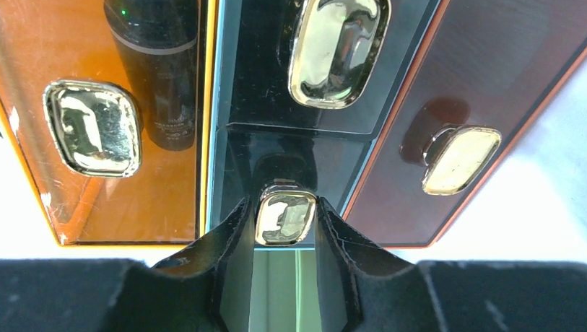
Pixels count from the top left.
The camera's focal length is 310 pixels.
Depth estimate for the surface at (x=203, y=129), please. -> 0.12 metres
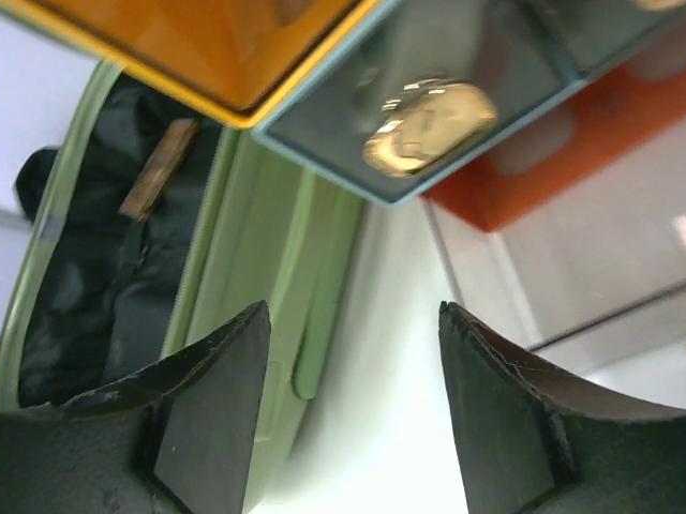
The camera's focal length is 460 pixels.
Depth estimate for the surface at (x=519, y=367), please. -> 0.09 metres
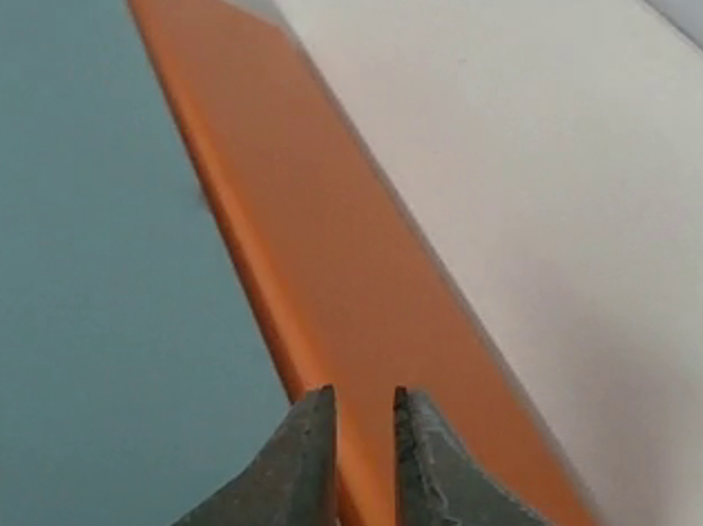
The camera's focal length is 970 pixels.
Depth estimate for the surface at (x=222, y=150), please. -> 0.24 metres
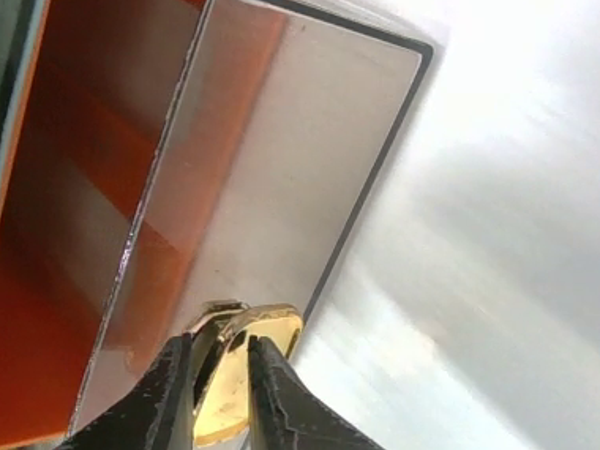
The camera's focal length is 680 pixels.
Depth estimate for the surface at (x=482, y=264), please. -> 0.16 metres
